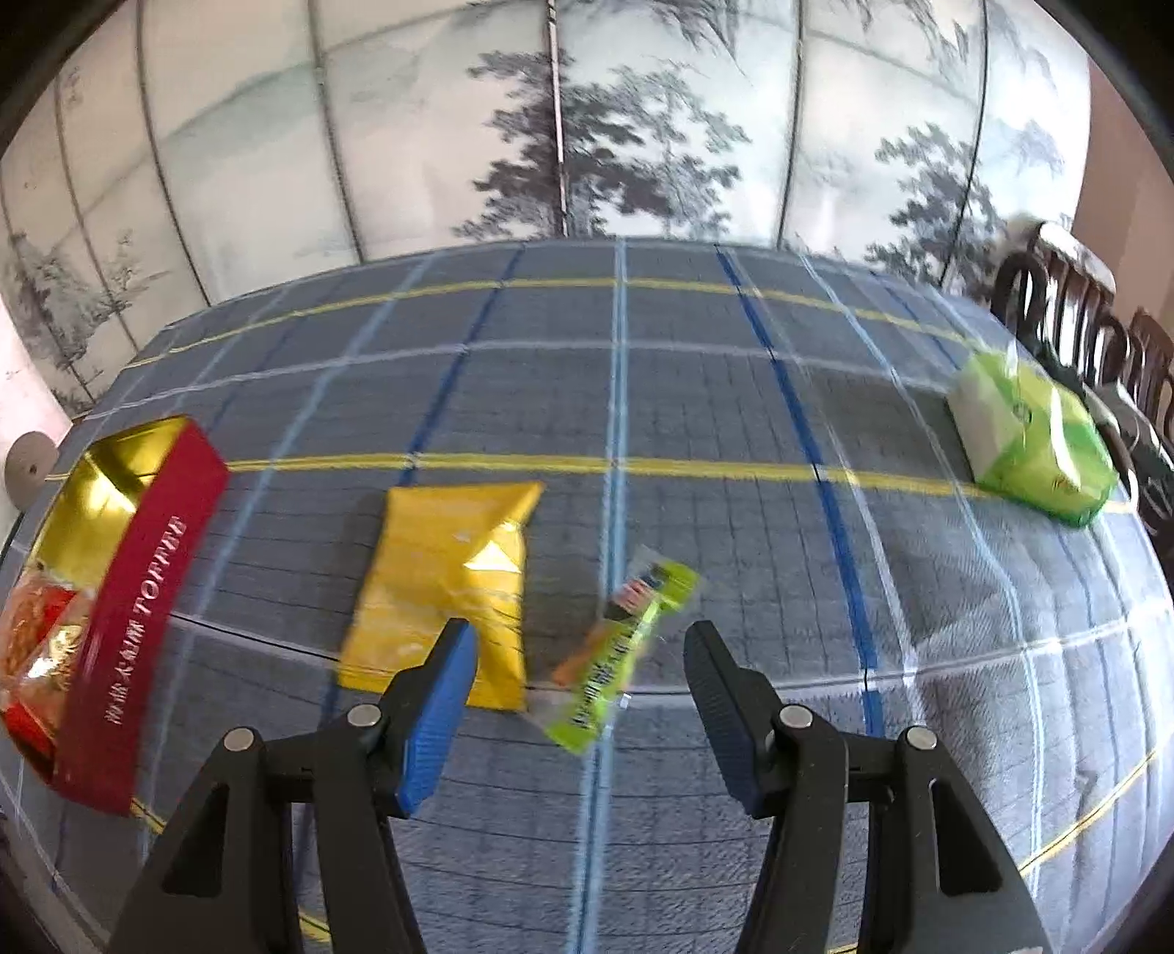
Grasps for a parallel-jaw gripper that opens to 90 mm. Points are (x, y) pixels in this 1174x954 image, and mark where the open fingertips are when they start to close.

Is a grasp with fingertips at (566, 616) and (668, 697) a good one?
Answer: Yes

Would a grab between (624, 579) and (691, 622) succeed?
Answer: Yes

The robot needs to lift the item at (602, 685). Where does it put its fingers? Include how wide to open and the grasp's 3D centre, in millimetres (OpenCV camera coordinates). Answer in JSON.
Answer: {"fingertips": [[566, 626], [663, 682]], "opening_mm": 41, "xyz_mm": [12, 52, 154]}

